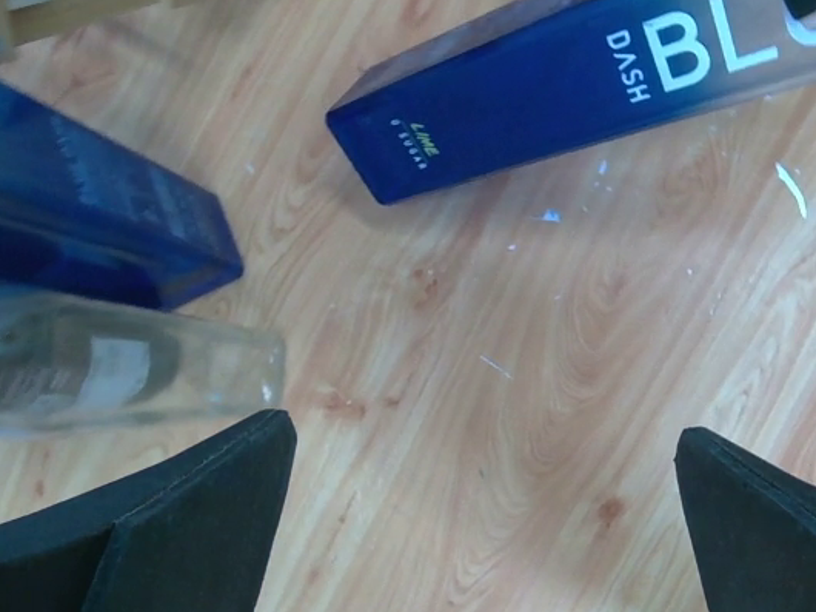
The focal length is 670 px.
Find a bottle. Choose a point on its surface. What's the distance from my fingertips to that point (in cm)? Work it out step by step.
Where the fingertips would meet: pixel (482, 433), depth: about 14.9 cm
Bottle: pixel (0, 359), depth: about 21.4 cm
Forward = object depth - fingertip depth = 21.4 - 14.9 = 6.5 cm
Right of the fingertips: about -15.8 cm
Down from the fingertips: about -1.6 cm
Straight-line distance = sqrt(forward^2 + right^2 + down^2) = sqrt(6.5^2 + (-15.8)^2 + (-1.6)^2) = 17.2 cm
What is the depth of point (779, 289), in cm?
37.2
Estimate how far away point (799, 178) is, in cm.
37.4
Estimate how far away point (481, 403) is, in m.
0.39
